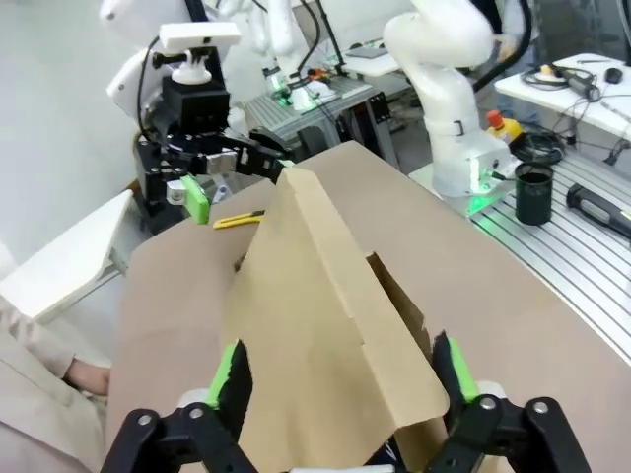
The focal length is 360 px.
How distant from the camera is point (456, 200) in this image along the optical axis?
0.728 meters

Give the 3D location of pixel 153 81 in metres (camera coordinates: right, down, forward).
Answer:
(-0.162, -0.160, 0.304)

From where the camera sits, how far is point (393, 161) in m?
1.860

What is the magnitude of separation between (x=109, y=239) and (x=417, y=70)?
89.3 centimetres

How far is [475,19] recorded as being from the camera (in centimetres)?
47.7

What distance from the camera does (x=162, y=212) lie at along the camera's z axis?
257.8 cm

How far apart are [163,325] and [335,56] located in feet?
7.156

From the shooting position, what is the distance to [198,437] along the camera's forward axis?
3.47 inches

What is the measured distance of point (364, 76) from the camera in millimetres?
1728

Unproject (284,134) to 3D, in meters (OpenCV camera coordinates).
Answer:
(-0.153, -0.510, 1.632)

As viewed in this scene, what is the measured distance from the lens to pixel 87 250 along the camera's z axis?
910mm

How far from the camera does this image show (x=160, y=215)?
8.465ft

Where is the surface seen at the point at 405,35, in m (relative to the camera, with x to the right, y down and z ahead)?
(0.170, -0.395, 0.592)

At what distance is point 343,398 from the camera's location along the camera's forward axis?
0.445 feet

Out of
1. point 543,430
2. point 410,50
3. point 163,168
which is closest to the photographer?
point 543,430

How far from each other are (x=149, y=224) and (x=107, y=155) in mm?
806

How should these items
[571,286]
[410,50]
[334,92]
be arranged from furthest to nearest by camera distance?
[334,92] → [410,50] → [571,286]

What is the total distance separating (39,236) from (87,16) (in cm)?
194.8

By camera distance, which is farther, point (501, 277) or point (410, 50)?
point (410, 50)

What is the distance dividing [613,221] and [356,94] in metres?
1.362

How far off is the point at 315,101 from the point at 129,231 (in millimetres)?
1639

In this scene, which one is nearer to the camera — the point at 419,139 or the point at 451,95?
the point at 451,95
